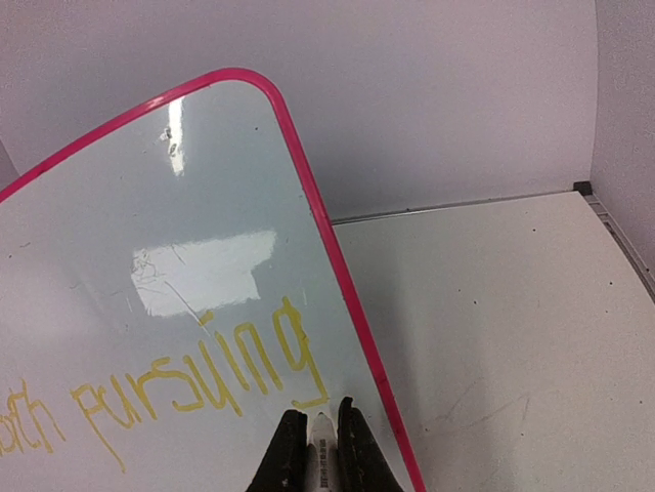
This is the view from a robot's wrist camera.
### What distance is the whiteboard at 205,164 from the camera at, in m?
Its depth is about 0.139 m.

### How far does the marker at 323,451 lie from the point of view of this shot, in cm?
About 7.5 cm.

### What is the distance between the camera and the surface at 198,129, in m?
Close to 0.138 m.

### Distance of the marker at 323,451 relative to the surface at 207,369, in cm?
It comes to 8.2 cm.

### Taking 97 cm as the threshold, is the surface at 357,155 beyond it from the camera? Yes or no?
no

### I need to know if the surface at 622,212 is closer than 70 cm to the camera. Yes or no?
yes

